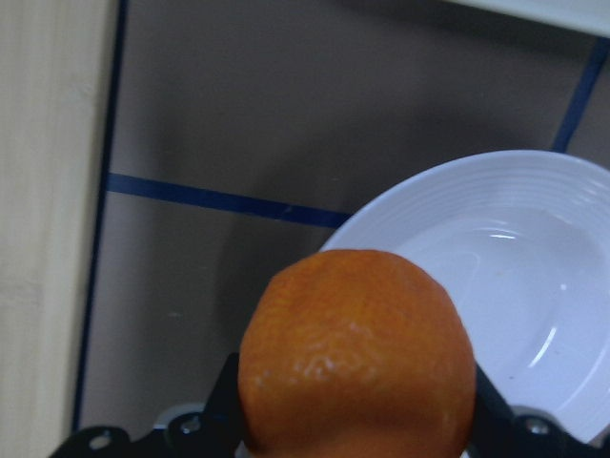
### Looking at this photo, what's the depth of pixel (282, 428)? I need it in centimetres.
12.0 cm

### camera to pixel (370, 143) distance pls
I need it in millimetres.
237 mm

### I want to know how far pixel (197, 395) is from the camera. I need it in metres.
0.283 m

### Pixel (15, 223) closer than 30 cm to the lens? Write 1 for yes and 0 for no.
1

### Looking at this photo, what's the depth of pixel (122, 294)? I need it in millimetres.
255 mm

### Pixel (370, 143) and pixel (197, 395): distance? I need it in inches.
7.5 in

